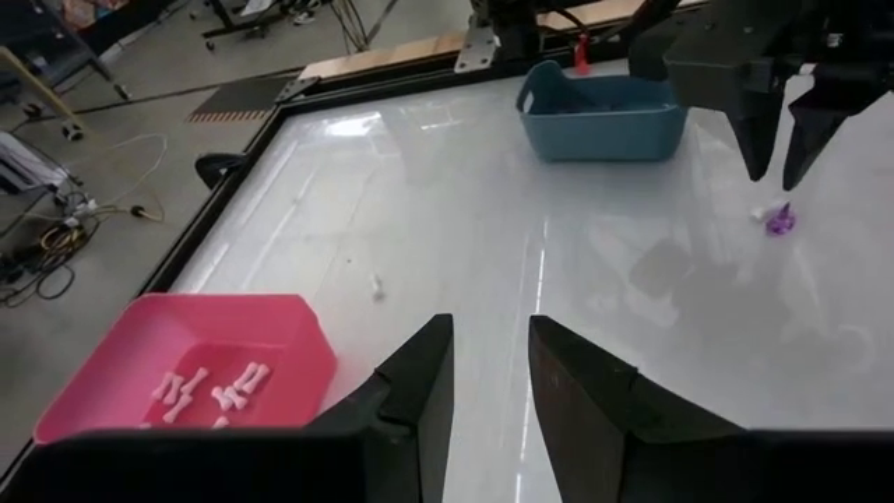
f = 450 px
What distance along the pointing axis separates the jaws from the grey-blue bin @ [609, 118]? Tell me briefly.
About 30.2 centimetres, forward only.
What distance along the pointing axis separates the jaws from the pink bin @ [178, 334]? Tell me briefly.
About 26.0 centimetres, forward only.
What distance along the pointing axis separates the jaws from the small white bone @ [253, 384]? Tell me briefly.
About 21.0 centimetres, forward only.
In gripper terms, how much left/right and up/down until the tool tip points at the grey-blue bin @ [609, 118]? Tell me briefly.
Shift it 12.3 centimetres right and 3.5 centimetres up.
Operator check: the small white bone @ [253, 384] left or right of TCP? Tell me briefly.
Left.
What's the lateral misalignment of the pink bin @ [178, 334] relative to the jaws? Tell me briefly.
I'd say 25.8 centimetres left.
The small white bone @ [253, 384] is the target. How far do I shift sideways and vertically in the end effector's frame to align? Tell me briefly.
It's 17.1 centimetres left and 16.8 centimetres down.
